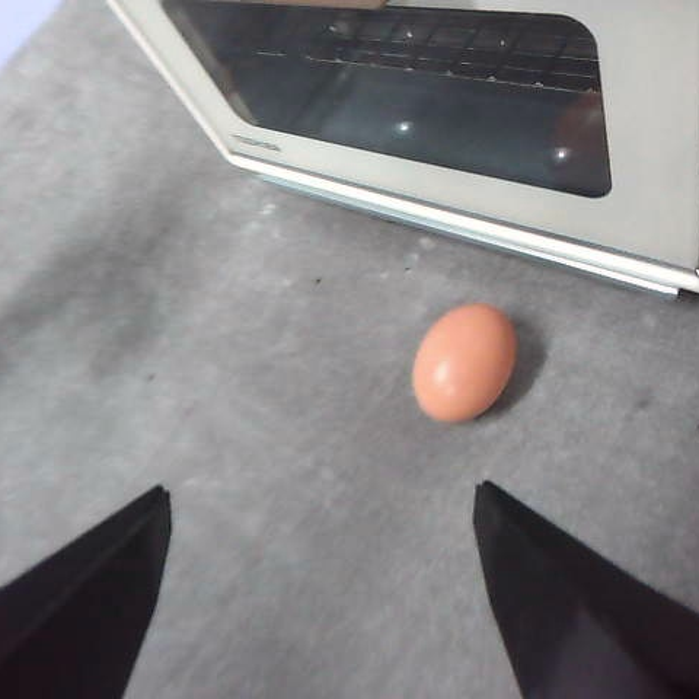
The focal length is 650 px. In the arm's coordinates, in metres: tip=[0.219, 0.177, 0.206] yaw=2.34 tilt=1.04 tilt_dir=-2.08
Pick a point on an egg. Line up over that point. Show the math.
Egg: pixel (463, 363)
Spot straight below the gripper: (524, 662)
Gap right in the picture ≈ 0.001 m
Gap up in the picture ≈ 0.115 m
Picture right, in the arm's axes = (cos(yaw), sin(yaw)) = (cos(2.34), sin(2.34)) = (-0.696, 0.718)
Picture up, in the arm's axes = (-sin(yaw), cos(yaw)) = (-0.718, -0.696)
Move = gap right * picture right + gap up * picture up = 0.001 * (-0.696, 0.718) + 0.115 * (-0.718, -0.696) = (-0.083, -0.079) m
Target = tip + move = (0.219, 0.177) + (-0.083, -0.079) = (0.136, 0.098) m
Distance to move = sqrt((-0.083)^2 + (-0.079)^2) = 0.115 m
Lined up before moving (within 0.02 m)? 0.115 >= 0.02, so no
